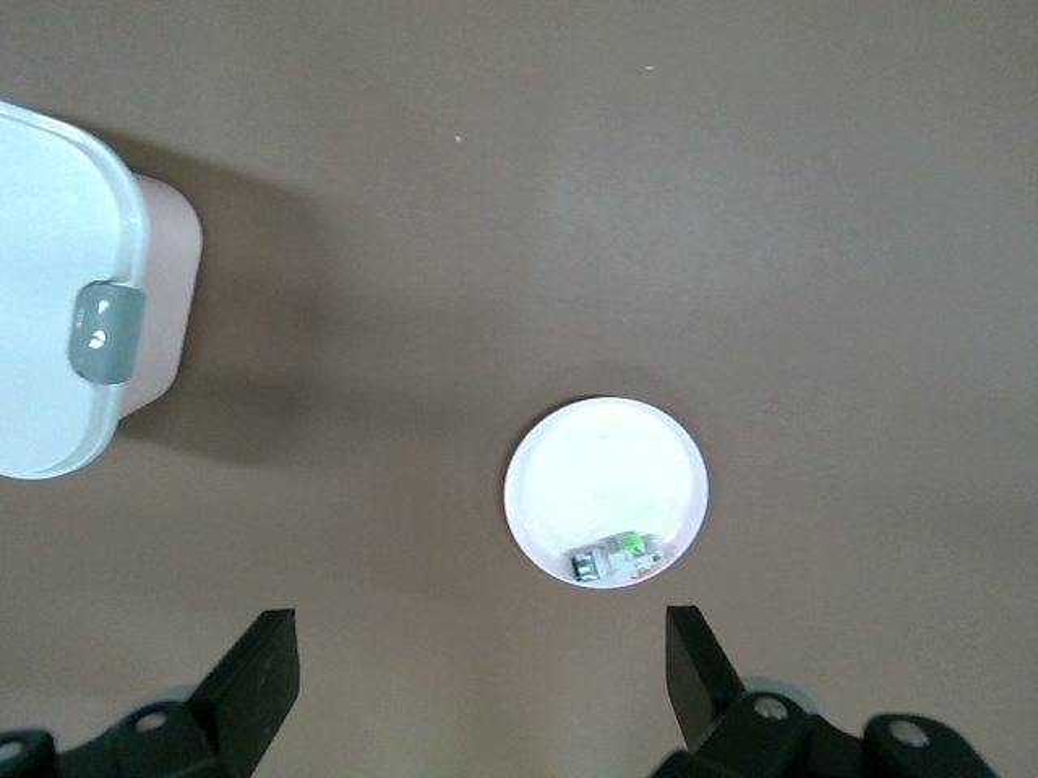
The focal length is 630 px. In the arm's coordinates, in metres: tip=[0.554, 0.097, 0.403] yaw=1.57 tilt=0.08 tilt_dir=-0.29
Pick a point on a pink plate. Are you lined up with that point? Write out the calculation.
Pink plate: pixel (605, 472)
Going straight down, the gripper lands at: (516, 368)
Error right in the picture ~ 0.081 m
Error up in the picture ~ -0.098 m
Picture right, in the arm's axes = (cos(yaw), sin(yaw)) = (cos(1.57), sin(1.57)) = (0.001, 1.000)
Picture up, in the arm's axes = (-sin(yaw), cos(yaw)) = (-1.000, 0.001)
Move = error right * picture right + error up * picture up = 0.081 * (0.001, 1.000) + (-0.098) * (-1.000, 0.001) = (0.098, 0.081) m
New position = tip + move = (0.554, 0.097) + (0.098, 0.081) = (0.652, 0.178) m
Length of the move = sqrt(0.098**2 + 0.081**2) = 0.127 m
Lined up (within 0.02 m)? 0.127 >= 0.02, so no
